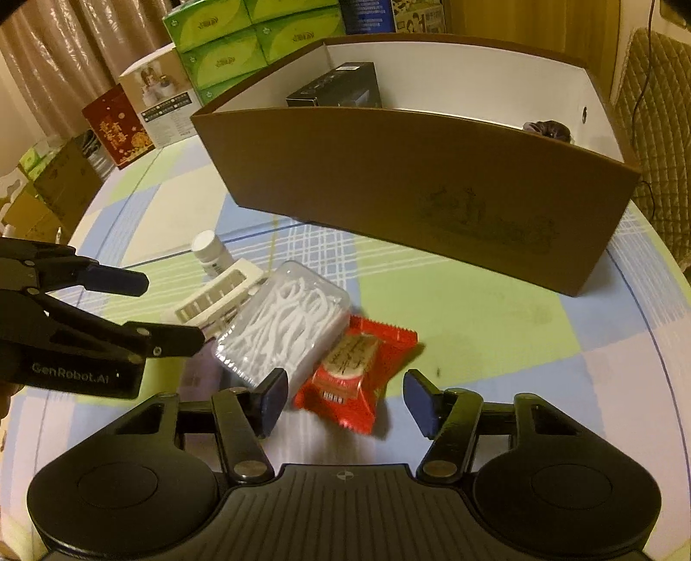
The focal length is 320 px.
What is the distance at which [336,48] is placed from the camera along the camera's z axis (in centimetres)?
33.9

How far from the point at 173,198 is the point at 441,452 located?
0.441 meters

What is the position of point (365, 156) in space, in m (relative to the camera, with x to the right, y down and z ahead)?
(0.013, -0.091, 0.193)

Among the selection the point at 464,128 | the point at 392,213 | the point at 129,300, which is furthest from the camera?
the point at 129,300

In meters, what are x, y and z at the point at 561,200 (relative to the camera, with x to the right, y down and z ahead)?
(0.120, -0.054, 0.144)

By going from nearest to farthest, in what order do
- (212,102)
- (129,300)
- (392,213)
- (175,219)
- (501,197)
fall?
(501,197), (392,213), (212,102), (129,300), (175,219)

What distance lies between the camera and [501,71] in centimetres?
26.9

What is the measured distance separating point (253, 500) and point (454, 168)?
18.1 centimetres

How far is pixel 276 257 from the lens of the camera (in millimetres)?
279

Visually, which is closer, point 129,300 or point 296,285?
point 296,285

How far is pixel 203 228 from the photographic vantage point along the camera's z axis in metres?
0.325

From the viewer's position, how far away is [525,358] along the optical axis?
182 millimetres

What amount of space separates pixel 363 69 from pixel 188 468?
412 mm

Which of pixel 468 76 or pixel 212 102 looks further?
pixel 468 76

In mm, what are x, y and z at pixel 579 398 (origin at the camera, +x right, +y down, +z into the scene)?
(147, 63, 157)

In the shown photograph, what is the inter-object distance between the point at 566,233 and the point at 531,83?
0.242 metres

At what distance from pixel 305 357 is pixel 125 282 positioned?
145mm

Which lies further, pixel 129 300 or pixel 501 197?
pixel 129 300

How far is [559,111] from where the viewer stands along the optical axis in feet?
0.878

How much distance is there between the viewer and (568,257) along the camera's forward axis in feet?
0.566

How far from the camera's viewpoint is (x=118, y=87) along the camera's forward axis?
14.78 inches

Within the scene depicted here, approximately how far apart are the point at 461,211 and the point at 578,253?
8.2 centimetres

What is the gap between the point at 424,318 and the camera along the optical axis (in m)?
0.215
